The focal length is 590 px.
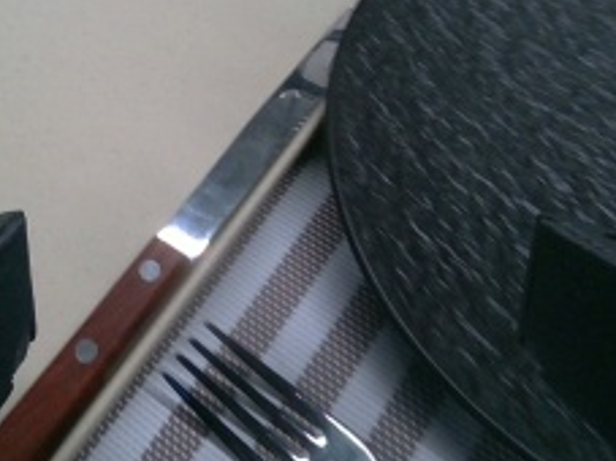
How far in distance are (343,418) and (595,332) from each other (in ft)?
0.28

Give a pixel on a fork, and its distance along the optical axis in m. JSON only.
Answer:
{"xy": [286, 437], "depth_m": 0.157}

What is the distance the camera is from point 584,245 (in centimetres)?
8.9

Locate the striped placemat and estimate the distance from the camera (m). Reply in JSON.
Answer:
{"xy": [259, 315], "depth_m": 0.170}

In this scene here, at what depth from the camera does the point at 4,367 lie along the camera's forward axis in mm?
81

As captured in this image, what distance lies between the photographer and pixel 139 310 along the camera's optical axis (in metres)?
0.15

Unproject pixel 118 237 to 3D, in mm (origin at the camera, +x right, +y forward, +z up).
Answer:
(-59, 176, -2)

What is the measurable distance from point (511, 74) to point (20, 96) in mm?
163

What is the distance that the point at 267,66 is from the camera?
7.96 inches

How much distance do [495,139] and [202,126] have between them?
0.295ft

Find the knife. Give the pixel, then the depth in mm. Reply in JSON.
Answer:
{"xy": [153, 275], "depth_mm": 159}

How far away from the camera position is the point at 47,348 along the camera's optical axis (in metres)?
0.16

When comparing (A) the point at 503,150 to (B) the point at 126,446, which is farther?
(A) the point at 503,150

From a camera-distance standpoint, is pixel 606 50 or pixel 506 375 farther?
pixel 606 50

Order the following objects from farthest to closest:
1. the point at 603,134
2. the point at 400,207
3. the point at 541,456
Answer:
the point at 603,134
the point at 400,207
the point at 541,456

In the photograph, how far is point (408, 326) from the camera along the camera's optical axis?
147 mm

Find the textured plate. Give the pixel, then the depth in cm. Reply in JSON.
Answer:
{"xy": [571, 85], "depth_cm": 19.0}

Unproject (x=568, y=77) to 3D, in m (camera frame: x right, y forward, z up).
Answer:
(0.078, 0.190, 0.047)

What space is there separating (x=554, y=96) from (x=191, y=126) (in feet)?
0.37

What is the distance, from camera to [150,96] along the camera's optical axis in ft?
0.64

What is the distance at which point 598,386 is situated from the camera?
8.8 centimetres
